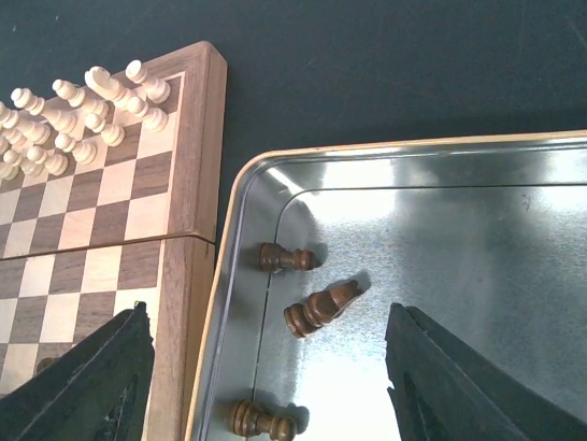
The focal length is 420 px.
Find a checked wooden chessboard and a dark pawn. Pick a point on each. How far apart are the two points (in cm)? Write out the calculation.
Checked wooden chessboard: at (36, 258), depth ~ 29.6 cm
Dark pawn: at (308, 316), depth ~ 19.9 cm
Difference across the image ~ 18.1 cm
Depth difference = 29.6 - 19.9 = 9.7 cm
Total distance = sqrt(difference across the image**2 + depth difference**2) = sqrt(18.1**2 + 9.7**2) = 20.5 cm
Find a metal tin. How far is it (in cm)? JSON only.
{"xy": [480, 231], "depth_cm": 19.2}
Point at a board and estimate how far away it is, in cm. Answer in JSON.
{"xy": [149, 187], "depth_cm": 26.9}
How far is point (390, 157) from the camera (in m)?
0.180
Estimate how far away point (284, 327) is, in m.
0.218
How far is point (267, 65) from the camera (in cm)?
29.6
